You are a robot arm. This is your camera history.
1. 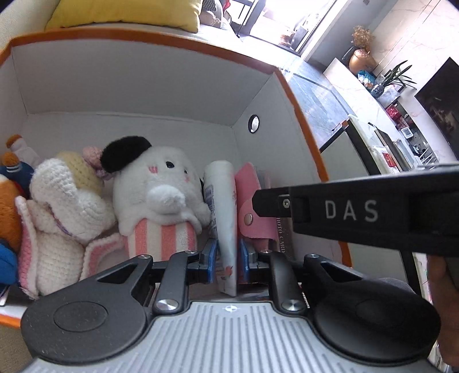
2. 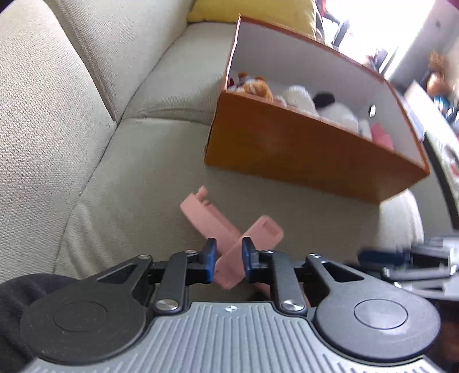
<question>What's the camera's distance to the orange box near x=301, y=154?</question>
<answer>21.8 cm</answer>
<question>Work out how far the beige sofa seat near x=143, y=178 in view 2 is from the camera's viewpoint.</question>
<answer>22.8 cm</answer>
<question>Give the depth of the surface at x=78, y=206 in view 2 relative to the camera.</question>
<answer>19.8 cm</answer>
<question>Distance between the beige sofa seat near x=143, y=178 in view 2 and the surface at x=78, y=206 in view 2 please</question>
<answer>8.3 cm</answer>
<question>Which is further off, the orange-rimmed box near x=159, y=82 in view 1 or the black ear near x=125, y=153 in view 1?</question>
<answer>The orange-rimmed box</answer>
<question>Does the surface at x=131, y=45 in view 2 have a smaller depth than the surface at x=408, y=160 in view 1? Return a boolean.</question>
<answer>True</answer>
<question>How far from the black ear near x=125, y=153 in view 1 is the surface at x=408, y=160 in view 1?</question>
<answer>105.5 cm</answer>
